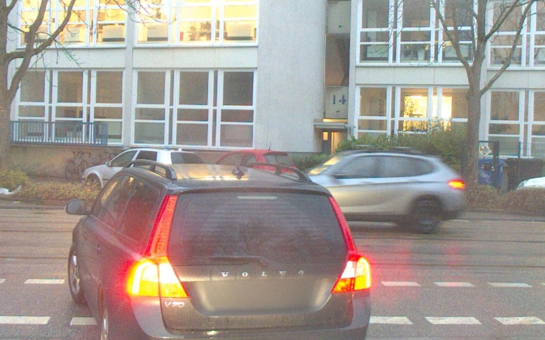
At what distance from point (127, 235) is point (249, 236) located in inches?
30.0

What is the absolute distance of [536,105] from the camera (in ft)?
128

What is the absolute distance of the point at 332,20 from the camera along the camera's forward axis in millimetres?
36322

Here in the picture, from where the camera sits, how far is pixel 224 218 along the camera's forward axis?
4984 millimetres

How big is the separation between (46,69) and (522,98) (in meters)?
20.2

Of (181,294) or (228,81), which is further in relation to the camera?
(228,81)

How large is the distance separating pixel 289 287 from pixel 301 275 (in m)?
0.10

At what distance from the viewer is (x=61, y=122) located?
116 feet

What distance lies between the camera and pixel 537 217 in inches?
808

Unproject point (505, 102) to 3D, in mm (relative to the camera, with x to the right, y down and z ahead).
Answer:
(11569, -3195, 39559)

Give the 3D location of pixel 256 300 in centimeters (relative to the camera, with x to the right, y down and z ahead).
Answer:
(-10, 78, 499)

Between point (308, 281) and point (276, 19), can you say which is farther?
point (276, 19)

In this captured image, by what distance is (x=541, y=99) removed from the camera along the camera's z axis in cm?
3896

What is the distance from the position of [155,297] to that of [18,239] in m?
8.41

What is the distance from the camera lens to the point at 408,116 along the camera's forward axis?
1569 inches

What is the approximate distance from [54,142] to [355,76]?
1318 centimetres

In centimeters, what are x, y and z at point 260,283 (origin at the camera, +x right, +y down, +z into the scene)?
(-7, 68, 504)

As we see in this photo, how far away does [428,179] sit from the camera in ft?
50.8

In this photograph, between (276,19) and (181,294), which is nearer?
(181,294)

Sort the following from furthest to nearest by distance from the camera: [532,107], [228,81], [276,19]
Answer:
[228,81], [532,107], [276,19]

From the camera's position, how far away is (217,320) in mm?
4945

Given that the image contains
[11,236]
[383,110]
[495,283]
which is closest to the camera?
[495,283]

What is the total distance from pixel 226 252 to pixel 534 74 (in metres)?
31.8
